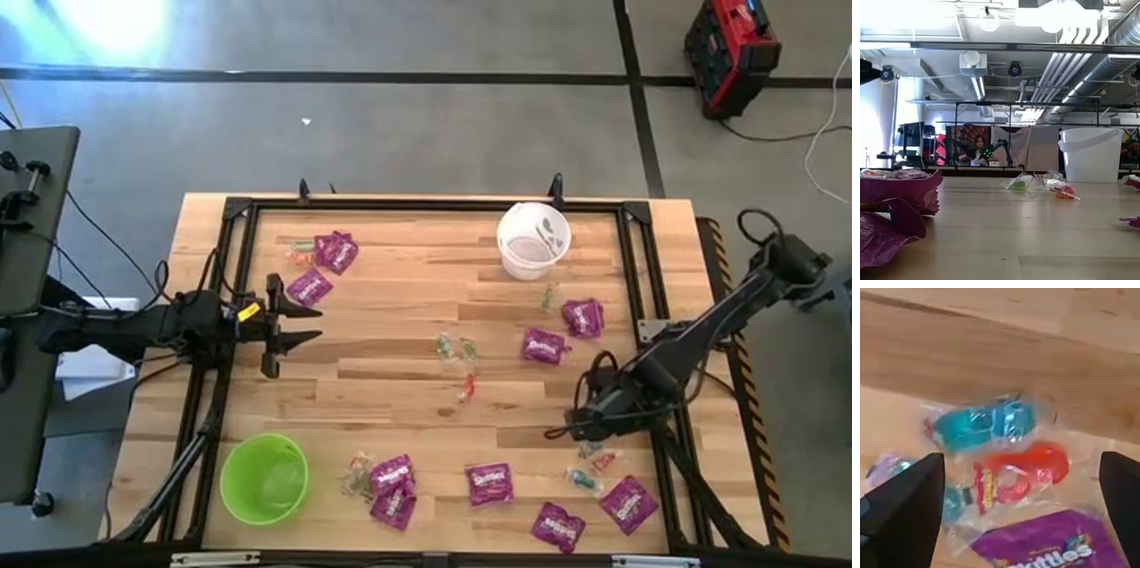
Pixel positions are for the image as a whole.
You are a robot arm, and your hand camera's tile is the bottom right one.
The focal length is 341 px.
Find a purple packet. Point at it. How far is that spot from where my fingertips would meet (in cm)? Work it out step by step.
Where the fingertips would meet: at (1029, 465), depth: about 10.9 cm
Purple packet: at (1042, 553), depth: about 20.8 cm
Forward = object depth - fingertip depth = 20.8 - 10.9 = 9.9 cm
Right of the fingertips: about 1.7 cm
Down from the fingertips: about 7.1 cm
Distance = sqrt(forward^2 + right^2 + down^2) = sqrt(9.9^2 + 1.7^2 + 7.1^2) = 12.3 cm
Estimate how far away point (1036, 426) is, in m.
0.16
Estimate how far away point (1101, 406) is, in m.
0.15
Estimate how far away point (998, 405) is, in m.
0.15
